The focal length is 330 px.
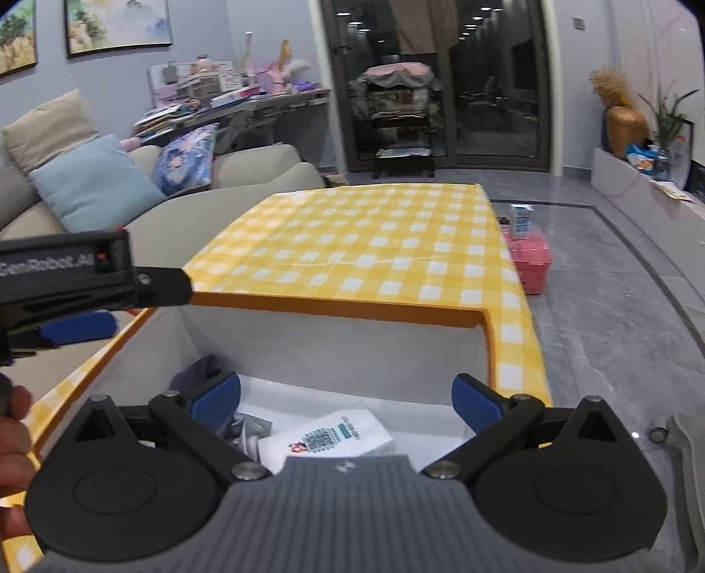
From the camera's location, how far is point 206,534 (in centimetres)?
3.9

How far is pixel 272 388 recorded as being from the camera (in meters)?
0.312

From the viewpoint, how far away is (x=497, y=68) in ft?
5.830

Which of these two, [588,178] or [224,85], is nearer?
[224,85]

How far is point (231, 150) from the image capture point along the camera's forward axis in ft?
5.146

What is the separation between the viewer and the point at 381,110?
6.760ft

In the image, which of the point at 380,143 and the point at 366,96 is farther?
the point at 380,143

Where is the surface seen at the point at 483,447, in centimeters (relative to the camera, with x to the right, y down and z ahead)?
(3.2, 3.6, 6.8)

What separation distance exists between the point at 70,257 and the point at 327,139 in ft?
8.190

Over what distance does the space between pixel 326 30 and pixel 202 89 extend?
3.473 feet

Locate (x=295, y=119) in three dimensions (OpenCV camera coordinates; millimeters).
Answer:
(-396, -1332, 2199)

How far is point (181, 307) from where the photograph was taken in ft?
0.958

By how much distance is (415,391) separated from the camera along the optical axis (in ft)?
0.867

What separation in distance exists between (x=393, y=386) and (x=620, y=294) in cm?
111.8

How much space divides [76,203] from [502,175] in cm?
240.1

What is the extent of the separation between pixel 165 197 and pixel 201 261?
2.426 feet

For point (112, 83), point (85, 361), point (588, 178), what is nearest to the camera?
point (85, 361)

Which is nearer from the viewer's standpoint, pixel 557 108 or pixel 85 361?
pixel 85 361

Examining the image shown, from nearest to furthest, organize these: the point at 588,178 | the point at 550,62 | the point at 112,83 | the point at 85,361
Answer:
the point at 85,361, the point at 112,83, the point at 550,62, the point at 588,178

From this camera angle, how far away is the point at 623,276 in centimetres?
95.6

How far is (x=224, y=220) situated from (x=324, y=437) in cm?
69.5

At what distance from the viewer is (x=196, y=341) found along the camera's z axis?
0.316m

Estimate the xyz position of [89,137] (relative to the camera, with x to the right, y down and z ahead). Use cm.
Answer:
(-107.3, -66.2, 92.6)
